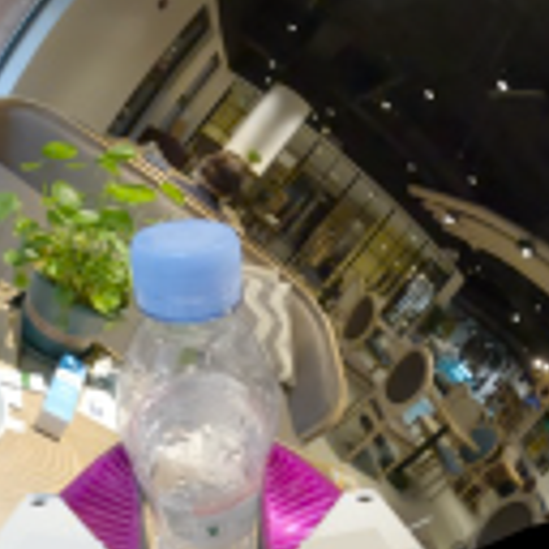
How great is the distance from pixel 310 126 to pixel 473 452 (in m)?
4.914

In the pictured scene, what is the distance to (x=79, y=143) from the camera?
1.259 metres

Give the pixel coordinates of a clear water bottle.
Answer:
(195, 396)

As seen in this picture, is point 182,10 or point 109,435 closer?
point 109,435

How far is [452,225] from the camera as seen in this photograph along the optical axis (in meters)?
5.141

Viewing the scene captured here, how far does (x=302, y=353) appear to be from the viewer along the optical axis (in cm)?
154.7

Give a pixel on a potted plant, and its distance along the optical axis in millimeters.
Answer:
(79, 246), 400 millimeters

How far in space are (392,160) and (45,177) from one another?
519.4 centimetres

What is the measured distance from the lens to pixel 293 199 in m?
5.787

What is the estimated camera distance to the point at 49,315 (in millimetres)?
422

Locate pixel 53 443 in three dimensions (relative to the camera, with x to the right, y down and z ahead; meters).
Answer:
(-0.254, 0.202, 0.354)

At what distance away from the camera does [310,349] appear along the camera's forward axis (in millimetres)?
1534

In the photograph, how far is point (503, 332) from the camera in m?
5.489

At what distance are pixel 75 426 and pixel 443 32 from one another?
297.8cm

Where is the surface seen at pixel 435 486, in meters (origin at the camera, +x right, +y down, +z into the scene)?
(1.862, 2.190, 3.268)

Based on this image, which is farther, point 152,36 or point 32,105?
point 152,36

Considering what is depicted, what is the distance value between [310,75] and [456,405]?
170.73 inches

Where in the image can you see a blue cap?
(186, 268)

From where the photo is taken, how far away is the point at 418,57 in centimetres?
261.6

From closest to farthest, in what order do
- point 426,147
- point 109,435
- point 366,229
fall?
point 109,435, point 426,147, point 366,229
